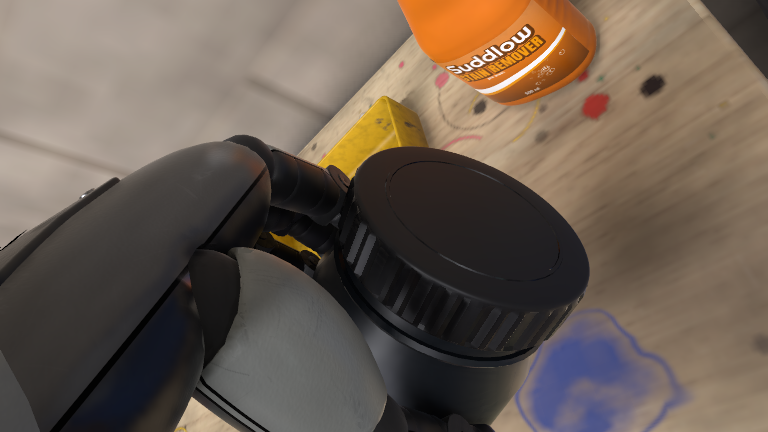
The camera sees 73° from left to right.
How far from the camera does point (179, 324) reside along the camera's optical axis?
66mm

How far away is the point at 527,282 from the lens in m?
0.109

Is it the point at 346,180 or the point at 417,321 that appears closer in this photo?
the point at 417,321

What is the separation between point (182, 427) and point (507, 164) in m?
0.534

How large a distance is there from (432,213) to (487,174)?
32 mm

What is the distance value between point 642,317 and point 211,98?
444mm

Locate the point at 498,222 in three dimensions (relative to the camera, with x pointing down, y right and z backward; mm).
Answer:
(2, 28, -125)

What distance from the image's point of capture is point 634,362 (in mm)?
262

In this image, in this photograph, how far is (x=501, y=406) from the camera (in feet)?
0.421

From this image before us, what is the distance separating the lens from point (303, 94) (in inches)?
21.55

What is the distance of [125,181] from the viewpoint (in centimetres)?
8.6

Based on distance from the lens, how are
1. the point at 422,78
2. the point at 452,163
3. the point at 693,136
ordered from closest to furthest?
1. the point at 452,163
2. the point at 693,136
3. the point at 422,78

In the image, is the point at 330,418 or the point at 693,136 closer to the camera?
the point at 330,418

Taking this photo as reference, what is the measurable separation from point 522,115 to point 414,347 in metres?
0.287

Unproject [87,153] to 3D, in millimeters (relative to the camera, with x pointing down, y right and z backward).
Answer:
(-69, -326, -570)

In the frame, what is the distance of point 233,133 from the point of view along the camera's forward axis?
0.578 metres

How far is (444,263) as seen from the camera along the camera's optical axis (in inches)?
4.14

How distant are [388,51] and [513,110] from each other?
0.192 metres

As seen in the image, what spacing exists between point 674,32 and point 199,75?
40.8 centimetres

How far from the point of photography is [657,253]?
0.269m

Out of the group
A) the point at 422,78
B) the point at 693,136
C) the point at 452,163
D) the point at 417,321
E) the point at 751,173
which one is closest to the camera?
the point at 417,321

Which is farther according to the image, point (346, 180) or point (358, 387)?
point (346, 180)

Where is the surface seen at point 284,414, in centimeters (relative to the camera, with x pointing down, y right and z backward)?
(3.0, -1.5, -7.7)
